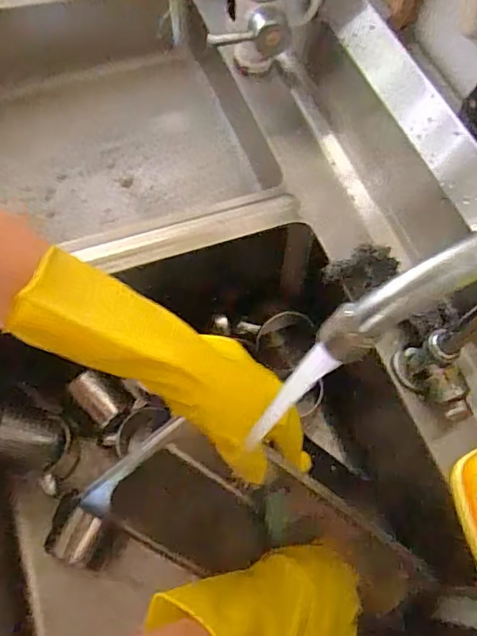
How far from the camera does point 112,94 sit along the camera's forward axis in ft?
2.715

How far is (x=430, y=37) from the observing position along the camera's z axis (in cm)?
43.1

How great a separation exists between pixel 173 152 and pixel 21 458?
450mm

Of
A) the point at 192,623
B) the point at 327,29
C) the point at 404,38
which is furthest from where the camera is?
the point at 327,29

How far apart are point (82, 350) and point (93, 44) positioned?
2.156 ft

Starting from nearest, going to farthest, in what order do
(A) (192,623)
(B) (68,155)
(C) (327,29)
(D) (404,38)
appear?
(A) (192,623) → (D) (404,38) → (C) (327,29) → (B) (68,155)

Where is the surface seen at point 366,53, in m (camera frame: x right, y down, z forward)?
(0.130, -0.268, 0.499)

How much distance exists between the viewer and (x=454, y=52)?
16.17 inches

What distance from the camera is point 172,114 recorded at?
2.565 feet

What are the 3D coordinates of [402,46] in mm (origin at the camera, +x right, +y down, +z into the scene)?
(155, -257, 463)

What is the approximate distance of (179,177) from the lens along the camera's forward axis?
2.386 feet

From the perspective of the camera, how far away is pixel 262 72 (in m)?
0.646

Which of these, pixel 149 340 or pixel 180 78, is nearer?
pixel 149 340

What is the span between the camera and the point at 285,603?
18.18 inches

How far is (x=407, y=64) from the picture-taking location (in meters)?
0.462

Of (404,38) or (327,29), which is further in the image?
(327,29)

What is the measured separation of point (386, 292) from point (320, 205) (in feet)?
1.443

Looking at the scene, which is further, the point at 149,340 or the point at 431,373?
the point at 431,373

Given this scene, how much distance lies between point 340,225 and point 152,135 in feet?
1.090

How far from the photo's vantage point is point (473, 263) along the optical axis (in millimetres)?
199

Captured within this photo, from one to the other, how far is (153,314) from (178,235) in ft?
0.619

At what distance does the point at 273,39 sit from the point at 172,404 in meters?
0.437

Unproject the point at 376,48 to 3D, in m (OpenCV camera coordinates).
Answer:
(0.137, -0.268, 0.488)
